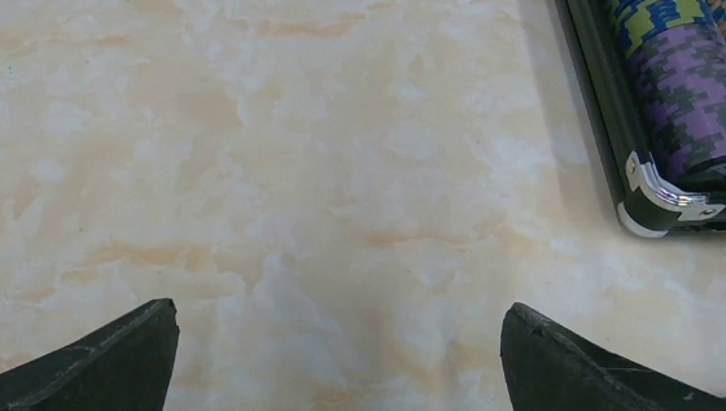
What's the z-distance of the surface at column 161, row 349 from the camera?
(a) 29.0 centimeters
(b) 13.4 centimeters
(b) 13.4 centimeters
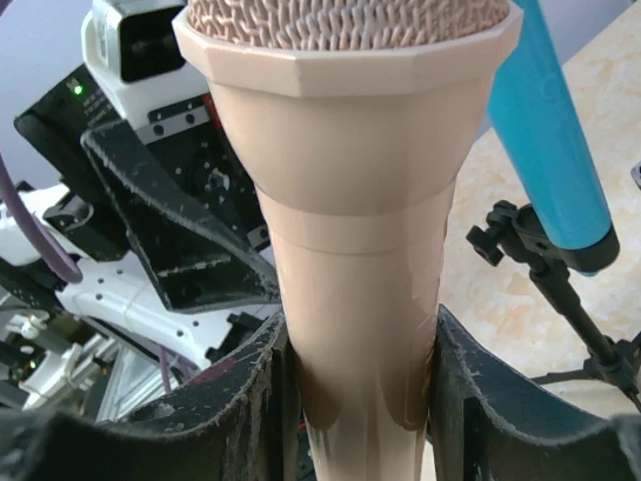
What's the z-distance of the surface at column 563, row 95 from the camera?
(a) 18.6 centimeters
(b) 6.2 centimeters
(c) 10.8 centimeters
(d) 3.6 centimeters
(a) 18.6 centimeters
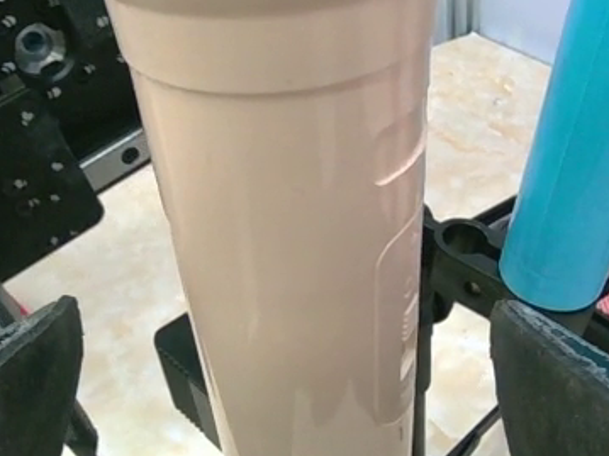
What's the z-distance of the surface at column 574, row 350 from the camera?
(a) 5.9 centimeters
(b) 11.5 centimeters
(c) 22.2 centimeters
(b) 11.5 centimeters
